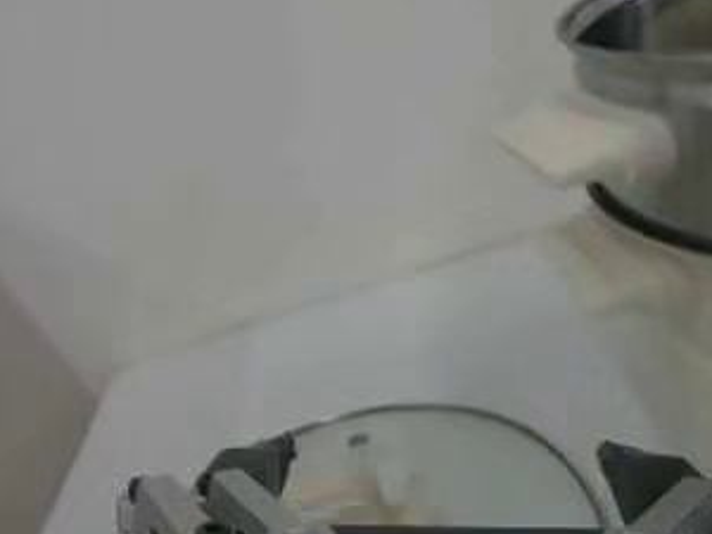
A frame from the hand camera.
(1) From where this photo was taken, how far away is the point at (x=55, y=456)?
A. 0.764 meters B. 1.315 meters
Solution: A.
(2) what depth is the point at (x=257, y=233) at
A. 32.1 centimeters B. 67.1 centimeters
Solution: B.
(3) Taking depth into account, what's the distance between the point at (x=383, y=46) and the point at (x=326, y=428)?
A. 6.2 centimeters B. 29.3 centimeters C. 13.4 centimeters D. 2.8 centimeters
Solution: B.
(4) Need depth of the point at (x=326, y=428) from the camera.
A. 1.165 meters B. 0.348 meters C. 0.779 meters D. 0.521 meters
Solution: D.
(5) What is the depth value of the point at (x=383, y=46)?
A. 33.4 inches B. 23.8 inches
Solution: B.
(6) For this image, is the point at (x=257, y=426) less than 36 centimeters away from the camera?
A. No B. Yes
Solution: A.
